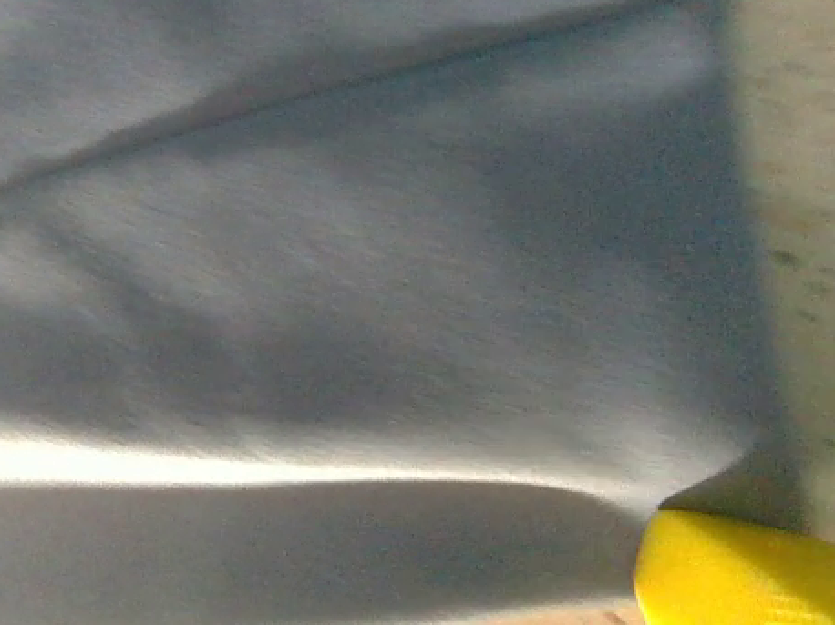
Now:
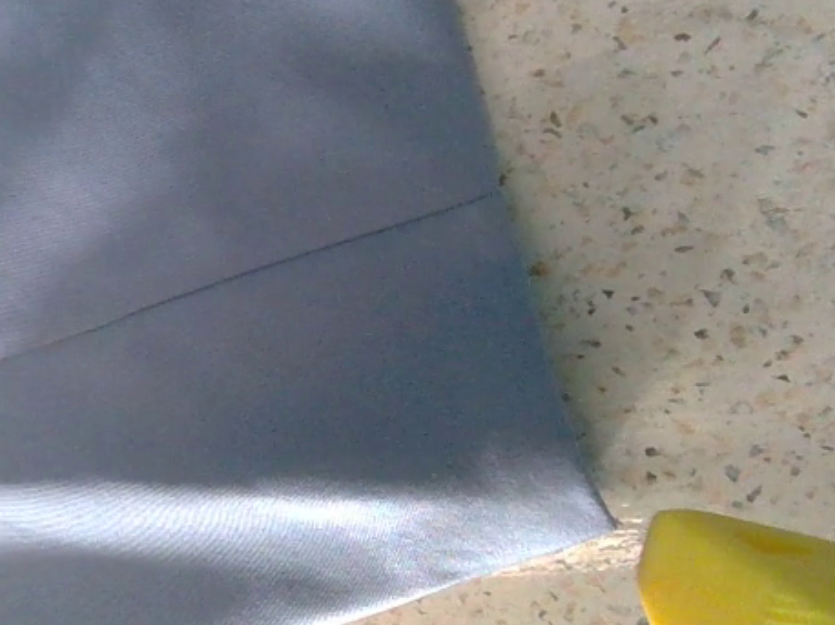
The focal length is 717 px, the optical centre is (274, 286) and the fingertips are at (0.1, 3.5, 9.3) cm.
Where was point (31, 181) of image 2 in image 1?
out of view
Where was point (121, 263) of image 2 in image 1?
[11, 92]
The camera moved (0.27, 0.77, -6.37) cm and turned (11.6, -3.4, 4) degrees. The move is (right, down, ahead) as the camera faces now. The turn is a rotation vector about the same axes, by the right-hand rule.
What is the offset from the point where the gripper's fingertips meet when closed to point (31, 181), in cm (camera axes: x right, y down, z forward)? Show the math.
Same point in image 1: out of view, so can't triangulate
Depth ≈ 18.0 cm
Right of the camera = (x − centre x) × depth ÷ focal length = (31 − 274) × 18.0 ÷ 717 = -6.1 cm
Down from the camera = (y − centre y) × depth ÷ focal length = (181 − 286) × 18.0 ÷ 717 = -2.6 cm
Offset = (right, down, depth) − fingertips = (-6.1, -2.6, 18.0) − (0.1, 3.5, 9.3) = (-6.2, -6.1, 8.7) cm
If I closed now, would that point be between the fingertips? no
